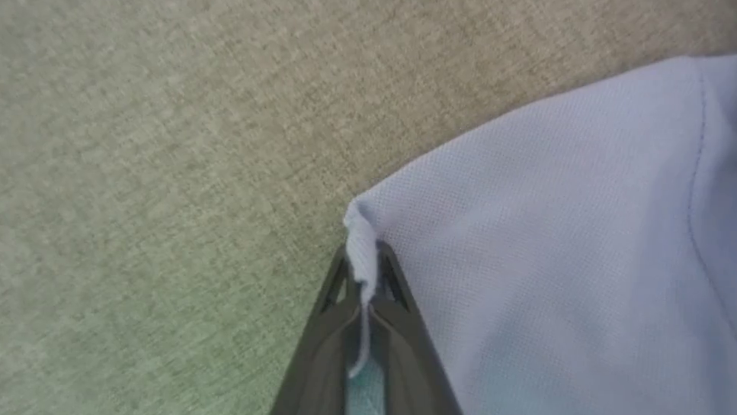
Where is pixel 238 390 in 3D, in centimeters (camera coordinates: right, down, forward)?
(-3.7, 5.2, 10.8)

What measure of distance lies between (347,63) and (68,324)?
0.11 metres

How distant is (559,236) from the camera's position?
107mm

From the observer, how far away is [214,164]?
4.36 inches

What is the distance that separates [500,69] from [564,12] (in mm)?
30

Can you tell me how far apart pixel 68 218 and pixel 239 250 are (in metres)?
0.05

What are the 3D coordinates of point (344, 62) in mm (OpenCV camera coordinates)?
(-7, -44, 114)

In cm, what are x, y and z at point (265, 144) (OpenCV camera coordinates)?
(-3.0, -1.8, 11.2)

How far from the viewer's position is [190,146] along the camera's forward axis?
0.11 metres

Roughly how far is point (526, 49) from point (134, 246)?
132 millimetres

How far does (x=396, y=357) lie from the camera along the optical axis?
0.07 metres

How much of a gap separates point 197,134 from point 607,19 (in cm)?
13.5

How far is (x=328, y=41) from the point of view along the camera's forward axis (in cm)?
11.4

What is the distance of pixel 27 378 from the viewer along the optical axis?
0.11 meters

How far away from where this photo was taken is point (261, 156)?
11.1cm

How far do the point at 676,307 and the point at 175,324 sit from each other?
14.7 centimetres

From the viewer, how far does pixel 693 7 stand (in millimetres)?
120

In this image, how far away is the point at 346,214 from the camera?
10.8 centimetres
